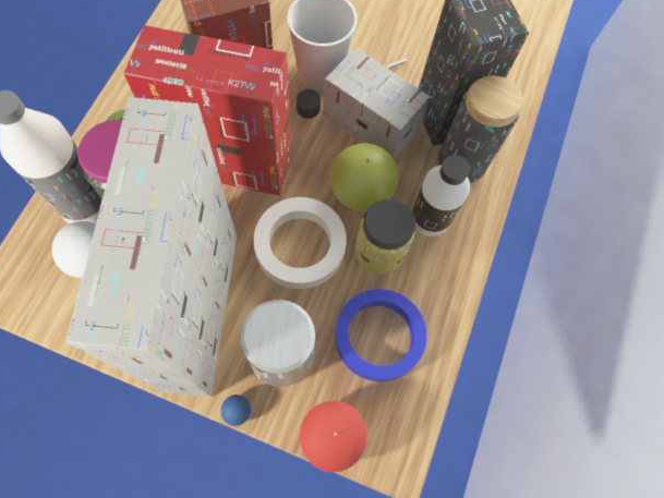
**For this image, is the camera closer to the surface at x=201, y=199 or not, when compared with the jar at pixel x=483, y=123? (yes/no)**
yes

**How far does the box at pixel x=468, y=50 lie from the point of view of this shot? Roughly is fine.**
approximately 60 cm

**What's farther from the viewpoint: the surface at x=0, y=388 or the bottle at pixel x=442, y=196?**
the surface at x=0, y=388

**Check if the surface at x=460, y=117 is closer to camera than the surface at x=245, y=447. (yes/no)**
yes

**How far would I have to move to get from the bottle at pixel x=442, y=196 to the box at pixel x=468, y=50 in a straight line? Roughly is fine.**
approximately 16 cm

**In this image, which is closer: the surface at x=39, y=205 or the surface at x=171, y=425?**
the surface at x=39, y=205

